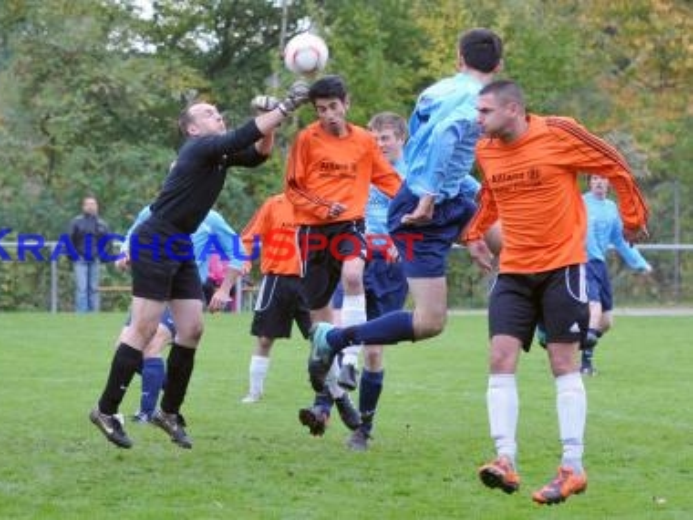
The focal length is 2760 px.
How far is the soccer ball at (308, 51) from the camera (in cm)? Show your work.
Endpoints: (283, 53), (328, 53)
True size ~ 24.7 cm
Apparent size = 328 - 283 = 45 px
Distance from the camera = focal length * true size / apparent size = 2760 * 24.7 / 45 = 1514.9 cm
